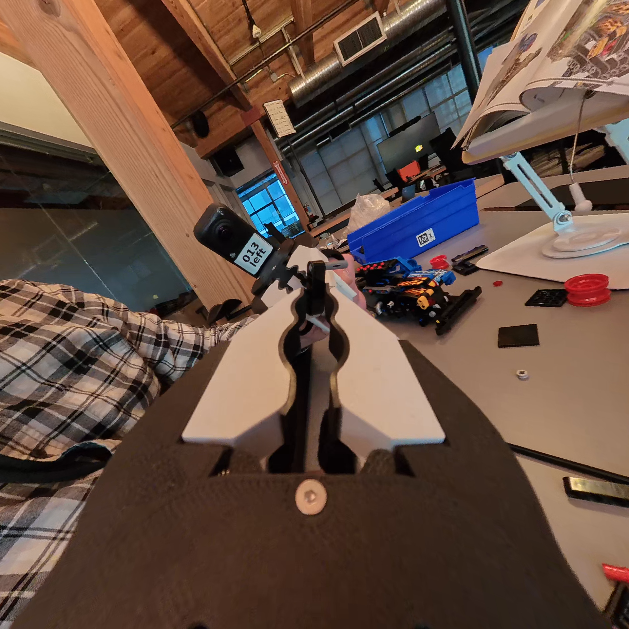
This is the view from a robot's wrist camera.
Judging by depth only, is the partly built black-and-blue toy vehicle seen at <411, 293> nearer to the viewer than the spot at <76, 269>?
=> Yes.
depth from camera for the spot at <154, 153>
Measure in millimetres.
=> 750mm.
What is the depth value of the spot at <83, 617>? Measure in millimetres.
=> 37mm.
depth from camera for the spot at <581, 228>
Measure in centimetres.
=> 37.2cm.
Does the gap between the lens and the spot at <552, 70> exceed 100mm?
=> Yes.
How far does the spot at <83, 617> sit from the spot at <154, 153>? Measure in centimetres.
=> 96.8cm.
